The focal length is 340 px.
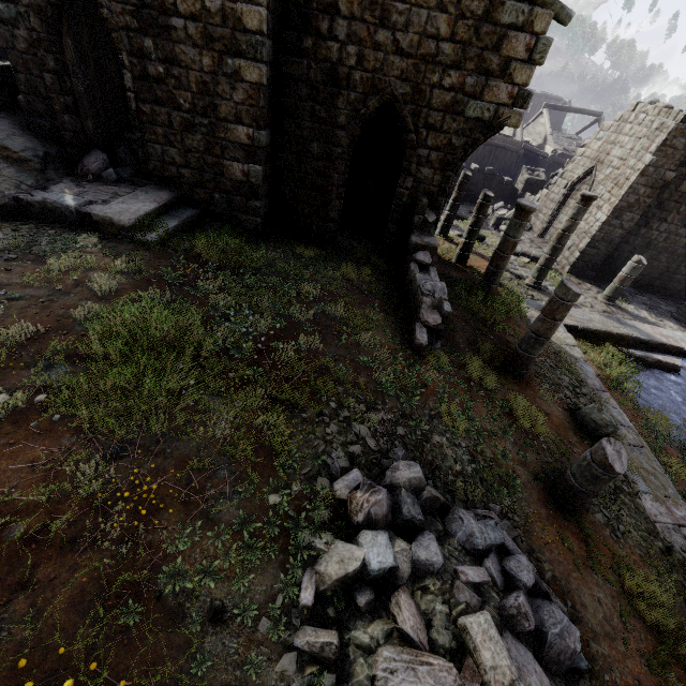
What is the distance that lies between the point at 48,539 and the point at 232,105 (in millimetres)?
8672

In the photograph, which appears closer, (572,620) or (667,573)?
(572,620)

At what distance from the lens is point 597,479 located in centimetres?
549

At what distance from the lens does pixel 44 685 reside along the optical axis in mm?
2496

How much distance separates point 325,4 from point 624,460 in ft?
34.9

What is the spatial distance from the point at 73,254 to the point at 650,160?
1952 cm

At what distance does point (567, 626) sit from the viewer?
161 inches

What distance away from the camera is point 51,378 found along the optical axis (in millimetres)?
4105

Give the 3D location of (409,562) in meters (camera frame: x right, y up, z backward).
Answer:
(0.76, -2.49, -3.89)

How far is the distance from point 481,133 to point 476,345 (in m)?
5.26

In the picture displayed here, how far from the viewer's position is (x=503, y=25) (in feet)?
23.9

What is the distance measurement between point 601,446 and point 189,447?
6.07 meters

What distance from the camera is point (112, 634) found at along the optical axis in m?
2.79

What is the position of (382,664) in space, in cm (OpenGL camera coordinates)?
(37, -305, -325)

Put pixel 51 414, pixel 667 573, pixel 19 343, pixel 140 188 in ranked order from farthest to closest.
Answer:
pixel 140 188 > pixel 667 573 > pixel 19 343 > pixel 51 414

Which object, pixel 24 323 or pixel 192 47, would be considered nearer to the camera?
pixel 24 323

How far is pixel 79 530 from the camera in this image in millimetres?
3117

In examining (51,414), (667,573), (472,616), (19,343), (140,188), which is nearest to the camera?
(472,616)

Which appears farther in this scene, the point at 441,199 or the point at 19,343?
the point at 441,199

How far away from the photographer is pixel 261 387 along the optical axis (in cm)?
519

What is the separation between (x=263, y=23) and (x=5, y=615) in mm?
9575

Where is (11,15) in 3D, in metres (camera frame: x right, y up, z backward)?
(-7.15, 7.06, -7.39)

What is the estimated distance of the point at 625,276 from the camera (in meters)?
14.2
